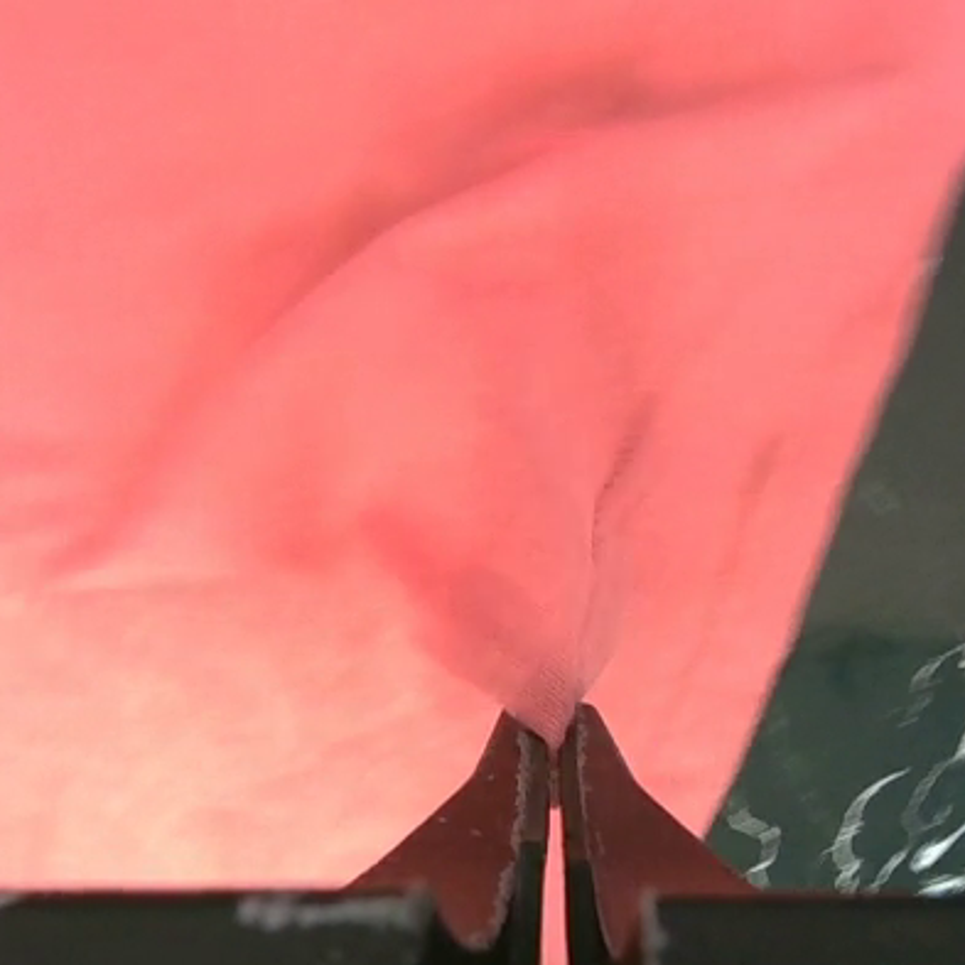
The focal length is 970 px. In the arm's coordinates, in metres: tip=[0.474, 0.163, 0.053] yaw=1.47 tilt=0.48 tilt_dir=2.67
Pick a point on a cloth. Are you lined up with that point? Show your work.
Cloth: at (286, 386)
Spot straight below the gripper: (522, 634)
Gap right in the image ≈ -0.037 m
Gap up in the image ≈ 0.047 m
Image right, in the arm's axes = (cos(yaw), sin(yaw)) = (cos(1.47), sin(1.47)) = (0.101, 0.995)
Image up, in the arm's axes = (-sin(yaw), cos(yaw)) = (-0.995, 0.101)
Move = gap right × image right + gap up × image up = -0.037 × (0.101, 0.995) + 0.047 × (-0.995, 0.101) = (-0.051, -0.032) m
Goal = tip + move = (0.474, 0.163) + (-0.051, -0.032) = (0.423, 0.131) m
Length of the move = √((-0.051)² + (-0.032)²) = 0.060 m
Lined up (within 0.02 m)? 0.060 ≥ 0.02, so no
